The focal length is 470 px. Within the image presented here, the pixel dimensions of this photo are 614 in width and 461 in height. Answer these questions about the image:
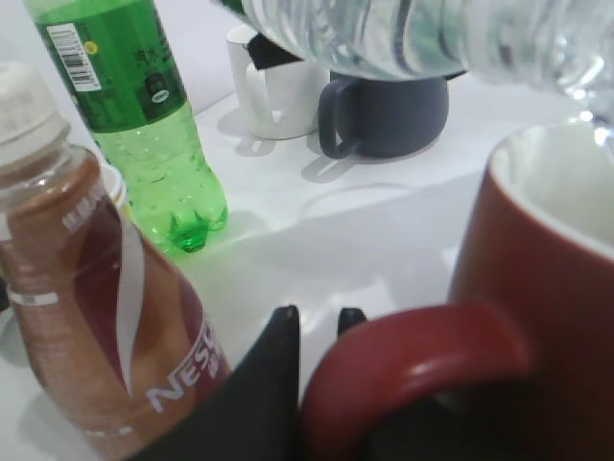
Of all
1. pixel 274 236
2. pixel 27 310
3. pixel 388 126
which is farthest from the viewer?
pixel 388 126

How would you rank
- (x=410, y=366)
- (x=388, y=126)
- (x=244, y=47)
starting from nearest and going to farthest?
1. (x=410, y=366)
2. (x=388, y=126)
3. (x=244, y=47)

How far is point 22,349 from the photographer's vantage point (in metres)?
0.268

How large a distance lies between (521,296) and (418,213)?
223 millimetres

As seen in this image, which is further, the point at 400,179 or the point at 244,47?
the point at 244,47

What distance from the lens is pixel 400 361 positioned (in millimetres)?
70

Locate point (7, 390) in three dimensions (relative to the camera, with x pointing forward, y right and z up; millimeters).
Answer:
(245, -155, -91)

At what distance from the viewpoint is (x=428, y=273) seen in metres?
0.258

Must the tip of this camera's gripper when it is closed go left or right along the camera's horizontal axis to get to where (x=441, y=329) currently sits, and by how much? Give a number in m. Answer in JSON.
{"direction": "right", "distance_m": 0.019}

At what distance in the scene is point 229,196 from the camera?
1.191 ft

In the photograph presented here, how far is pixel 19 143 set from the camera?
114mm

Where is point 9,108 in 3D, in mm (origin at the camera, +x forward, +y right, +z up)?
(111, -69, 25)

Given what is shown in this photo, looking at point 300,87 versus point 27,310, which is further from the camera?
point 300,87

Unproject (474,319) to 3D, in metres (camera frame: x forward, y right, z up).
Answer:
(0.079, 0.028, -0.018)

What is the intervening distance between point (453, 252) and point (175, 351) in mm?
172

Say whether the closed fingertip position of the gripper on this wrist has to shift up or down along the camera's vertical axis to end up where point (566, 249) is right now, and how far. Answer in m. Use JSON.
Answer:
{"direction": "up", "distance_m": 0.030}

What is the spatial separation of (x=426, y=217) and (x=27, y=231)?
0.752 ft

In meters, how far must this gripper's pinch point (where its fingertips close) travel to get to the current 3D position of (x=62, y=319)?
0.073

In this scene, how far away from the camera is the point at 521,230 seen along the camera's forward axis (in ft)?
0.274

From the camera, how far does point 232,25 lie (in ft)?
1.717

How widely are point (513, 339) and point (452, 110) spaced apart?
1.180ft

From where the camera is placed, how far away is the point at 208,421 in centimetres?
7.0

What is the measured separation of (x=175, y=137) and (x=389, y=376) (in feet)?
0.781

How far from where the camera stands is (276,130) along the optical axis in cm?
41.5

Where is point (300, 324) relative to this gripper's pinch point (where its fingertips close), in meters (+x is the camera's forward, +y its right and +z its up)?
(0.126, -0.006, -0.022)

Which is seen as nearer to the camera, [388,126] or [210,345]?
[210,345]
